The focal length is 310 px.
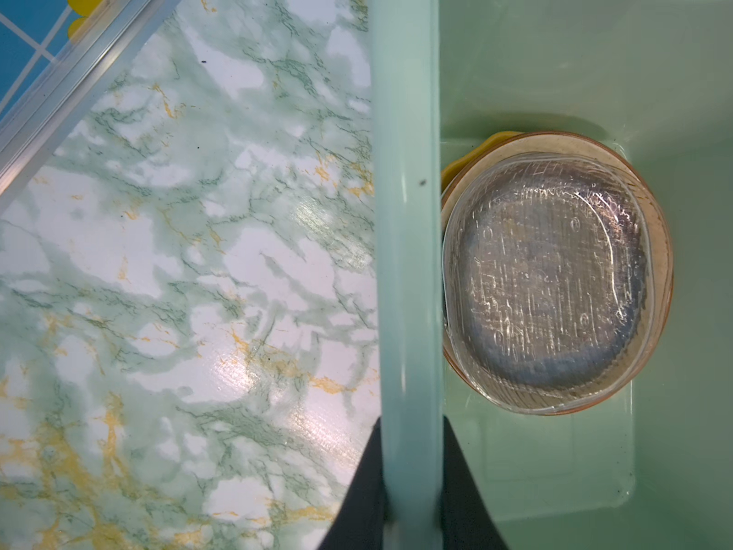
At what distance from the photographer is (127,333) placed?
26.3 cm

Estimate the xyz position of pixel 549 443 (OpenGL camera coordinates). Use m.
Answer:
(0.162, -0.140, -0.260)

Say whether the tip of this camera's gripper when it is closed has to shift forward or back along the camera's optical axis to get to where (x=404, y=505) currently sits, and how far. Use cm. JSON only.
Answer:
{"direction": "back", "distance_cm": 2.8}

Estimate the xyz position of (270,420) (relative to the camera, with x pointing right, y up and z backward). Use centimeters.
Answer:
(-7.4, -10.9, -26.6)

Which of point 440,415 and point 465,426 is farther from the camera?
point 465,426

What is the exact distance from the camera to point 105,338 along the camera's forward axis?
0.866 feet

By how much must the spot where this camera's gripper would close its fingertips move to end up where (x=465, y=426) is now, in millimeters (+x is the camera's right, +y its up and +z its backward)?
(73, -75, -162)

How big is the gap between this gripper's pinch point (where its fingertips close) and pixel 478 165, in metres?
0.157

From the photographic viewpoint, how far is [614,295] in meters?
0.193

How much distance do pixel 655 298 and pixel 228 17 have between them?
36.5 centimetres

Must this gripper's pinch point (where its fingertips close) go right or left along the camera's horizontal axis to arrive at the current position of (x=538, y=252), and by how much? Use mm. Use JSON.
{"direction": "right", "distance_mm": 106}

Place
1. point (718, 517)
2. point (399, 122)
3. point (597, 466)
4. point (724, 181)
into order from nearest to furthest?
point (399, 122)
point (724, 181)
point (718, 517)
point (597, 466)

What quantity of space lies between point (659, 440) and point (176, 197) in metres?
0.430

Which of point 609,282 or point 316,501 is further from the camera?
point 316,501

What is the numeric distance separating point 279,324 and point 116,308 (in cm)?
12.0

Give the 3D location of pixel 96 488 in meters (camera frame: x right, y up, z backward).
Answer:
(-0.201, -0.151, -0.272)

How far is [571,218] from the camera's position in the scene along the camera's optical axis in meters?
0.193

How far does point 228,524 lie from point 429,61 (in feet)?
1.098

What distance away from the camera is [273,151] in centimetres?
24.9

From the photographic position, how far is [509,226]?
0.197m

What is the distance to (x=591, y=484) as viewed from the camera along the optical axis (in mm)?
262

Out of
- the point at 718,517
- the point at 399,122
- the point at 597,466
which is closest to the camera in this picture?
the point at 399,122

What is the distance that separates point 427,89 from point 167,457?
315 mm

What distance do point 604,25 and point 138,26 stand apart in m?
0.317

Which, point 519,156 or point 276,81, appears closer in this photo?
point 519,156

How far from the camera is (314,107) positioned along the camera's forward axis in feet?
0.806

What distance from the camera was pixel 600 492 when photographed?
26.2cm
